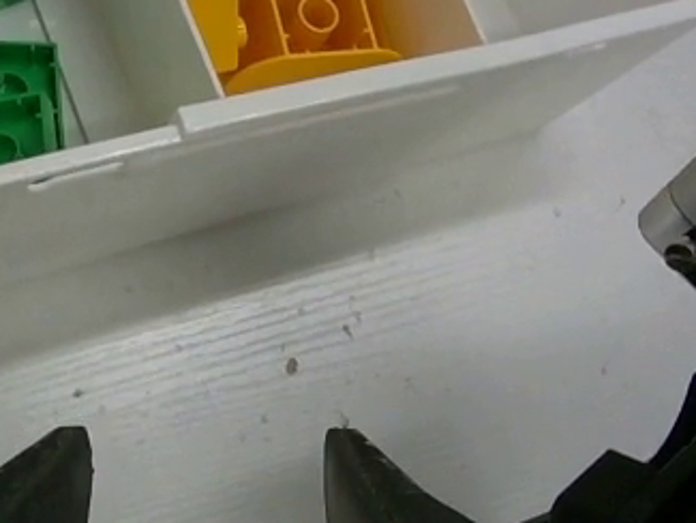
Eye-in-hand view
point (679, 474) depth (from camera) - 163 mm
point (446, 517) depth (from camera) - 98 mm
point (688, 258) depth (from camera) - 147 mm
